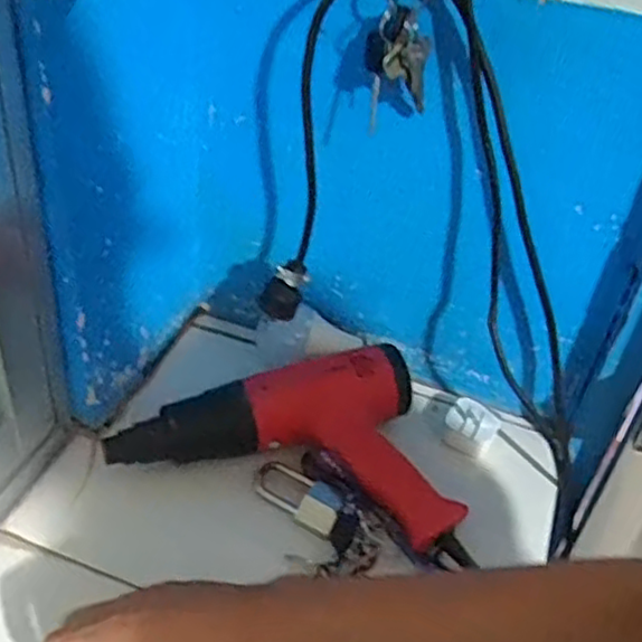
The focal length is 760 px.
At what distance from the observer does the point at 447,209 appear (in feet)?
2.161

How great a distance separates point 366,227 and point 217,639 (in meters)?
0.391

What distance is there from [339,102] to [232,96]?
9.9 centimetres

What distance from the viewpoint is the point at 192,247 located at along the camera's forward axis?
0.745 metres

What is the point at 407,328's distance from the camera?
742 millimetres

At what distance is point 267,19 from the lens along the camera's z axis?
606 mm

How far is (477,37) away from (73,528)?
0.485m

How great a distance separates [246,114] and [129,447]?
1.000 ft

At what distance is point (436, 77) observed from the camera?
0.572m

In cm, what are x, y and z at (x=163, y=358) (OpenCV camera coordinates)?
(-16.0, 3.8, 77.3)

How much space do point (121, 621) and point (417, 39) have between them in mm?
435

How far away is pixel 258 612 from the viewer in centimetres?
44.5

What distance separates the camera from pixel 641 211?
58.6 cm

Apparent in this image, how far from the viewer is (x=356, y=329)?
0.759 m

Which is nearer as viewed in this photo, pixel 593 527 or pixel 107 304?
pixel 107 304

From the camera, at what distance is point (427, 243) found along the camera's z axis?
68.9 centimetres

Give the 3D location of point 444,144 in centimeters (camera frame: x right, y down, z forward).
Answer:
(10.1, -14.4, 61.5)

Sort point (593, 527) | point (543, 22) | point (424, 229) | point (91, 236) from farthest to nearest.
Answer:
point (593, 527) > point (424, 229) > point (91, 236) > point (543, 22)

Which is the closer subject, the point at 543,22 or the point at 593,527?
the point at 543,22

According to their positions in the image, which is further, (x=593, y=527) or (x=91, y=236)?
(x=593, y=527)

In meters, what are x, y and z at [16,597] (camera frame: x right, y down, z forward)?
(-0.224, 0.204, 0.564)

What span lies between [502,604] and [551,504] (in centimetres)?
31.4

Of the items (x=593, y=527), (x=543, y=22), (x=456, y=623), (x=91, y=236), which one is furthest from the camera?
(x=593, y=527)
